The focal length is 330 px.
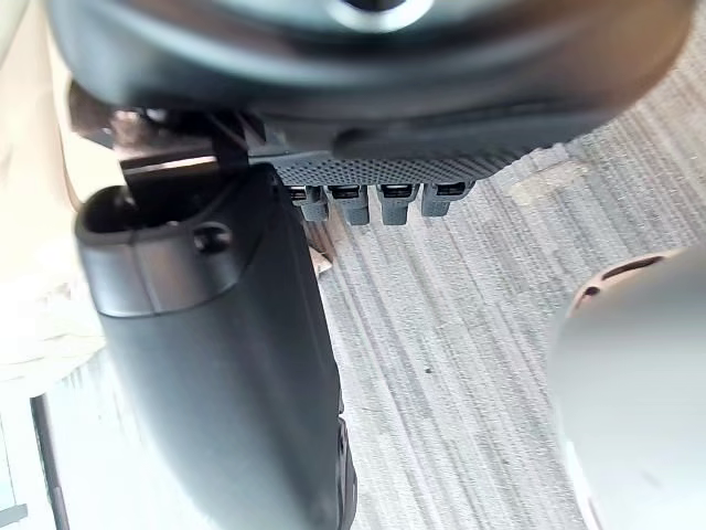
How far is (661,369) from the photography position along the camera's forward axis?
0.092 metres

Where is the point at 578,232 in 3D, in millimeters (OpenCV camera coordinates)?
(348, -60, 529)

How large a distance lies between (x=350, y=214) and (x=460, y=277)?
0.510 m

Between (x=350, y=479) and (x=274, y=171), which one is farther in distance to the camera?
(x=350, y=479)

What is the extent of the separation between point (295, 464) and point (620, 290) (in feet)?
0.490

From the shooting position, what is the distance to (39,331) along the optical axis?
0.963m

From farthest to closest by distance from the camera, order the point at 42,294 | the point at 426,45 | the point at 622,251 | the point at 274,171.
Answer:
the point at 42,294
the point at 622,251
the point at 274,171
the point at 426,45

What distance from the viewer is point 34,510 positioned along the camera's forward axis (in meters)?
1.405

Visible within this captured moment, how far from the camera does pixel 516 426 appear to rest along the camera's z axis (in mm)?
548

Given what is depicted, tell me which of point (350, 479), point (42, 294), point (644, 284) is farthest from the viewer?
point (42, 294)

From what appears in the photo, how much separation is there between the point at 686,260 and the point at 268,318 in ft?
0.531

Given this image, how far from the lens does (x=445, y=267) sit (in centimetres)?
62.0

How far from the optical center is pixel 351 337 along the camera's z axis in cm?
71.1

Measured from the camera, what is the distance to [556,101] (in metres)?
0.051

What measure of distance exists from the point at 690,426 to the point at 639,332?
0.039 m

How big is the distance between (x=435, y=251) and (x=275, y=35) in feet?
1.991

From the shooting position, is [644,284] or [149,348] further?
[644,284]

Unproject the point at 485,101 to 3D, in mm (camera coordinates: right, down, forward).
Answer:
(19, -26, 51)

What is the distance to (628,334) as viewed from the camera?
111 millimetres

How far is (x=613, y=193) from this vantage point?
511 mm

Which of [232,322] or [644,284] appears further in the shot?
[644,284]

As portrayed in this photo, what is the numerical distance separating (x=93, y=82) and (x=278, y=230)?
34 millimetres

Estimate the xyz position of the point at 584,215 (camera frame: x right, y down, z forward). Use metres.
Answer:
(0.355, -0.086, 0.527)
